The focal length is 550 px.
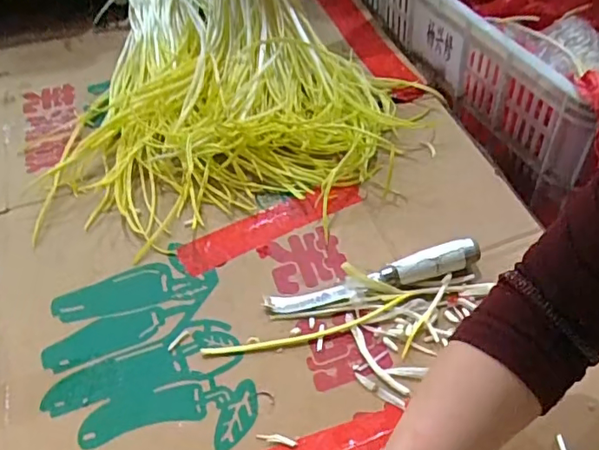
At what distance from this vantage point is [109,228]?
0.607 m

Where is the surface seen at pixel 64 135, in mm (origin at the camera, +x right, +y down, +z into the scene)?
(-296, -110, 725)

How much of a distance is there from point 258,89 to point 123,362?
0.369 meters

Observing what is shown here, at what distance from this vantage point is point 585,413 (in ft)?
1.374

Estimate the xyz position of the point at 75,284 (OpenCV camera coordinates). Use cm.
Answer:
(-23.0, 6.3, 57.2)

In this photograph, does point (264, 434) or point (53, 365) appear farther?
point (53, 365)

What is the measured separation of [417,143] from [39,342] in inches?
17.69

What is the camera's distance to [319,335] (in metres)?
0.486

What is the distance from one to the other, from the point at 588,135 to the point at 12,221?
0.651 meters

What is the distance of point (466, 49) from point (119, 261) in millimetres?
528

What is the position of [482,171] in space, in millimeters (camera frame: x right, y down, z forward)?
(206, -59, 615)

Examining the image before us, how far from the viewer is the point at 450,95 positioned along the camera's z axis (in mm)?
830

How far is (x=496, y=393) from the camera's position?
32.2 cm

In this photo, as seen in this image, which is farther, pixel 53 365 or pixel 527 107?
pixel 527 107

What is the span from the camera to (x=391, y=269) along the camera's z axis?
50.5 centimetres

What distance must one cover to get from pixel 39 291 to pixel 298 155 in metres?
0.311

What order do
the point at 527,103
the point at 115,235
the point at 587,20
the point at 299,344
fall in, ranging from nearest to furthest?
the point at 299,344, the point at 115,235, the point at 527,103, the point at 587,20

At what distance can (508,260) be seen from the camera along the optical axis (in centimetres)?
53.8

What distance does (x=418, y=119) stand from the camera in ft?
2.203

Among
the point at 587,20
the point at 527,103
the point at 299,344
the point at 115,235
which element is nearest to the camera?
the point at 299,344

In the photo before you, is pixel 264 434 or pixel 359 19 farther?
pixel 359 19

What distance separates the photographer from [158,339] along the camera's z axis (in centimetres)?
50.5

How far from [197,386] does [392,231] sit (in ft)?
0.822
